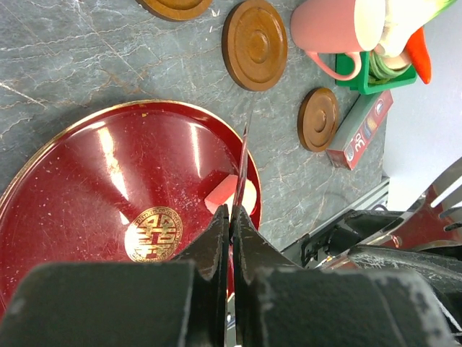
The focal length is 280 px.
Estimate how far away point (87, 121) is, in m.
0.24
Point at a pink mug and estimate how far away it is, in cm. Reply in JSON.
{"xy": [347, 27], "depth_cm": 33.6}
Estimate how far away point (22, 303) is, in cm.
3.1
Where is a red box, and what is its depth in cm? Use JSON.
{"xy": [362, 123], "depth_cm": 52.7}
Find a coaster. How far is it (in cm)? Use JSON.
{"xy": [254, 46], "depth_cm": 35.8}
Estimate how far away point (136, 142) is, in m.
0.28
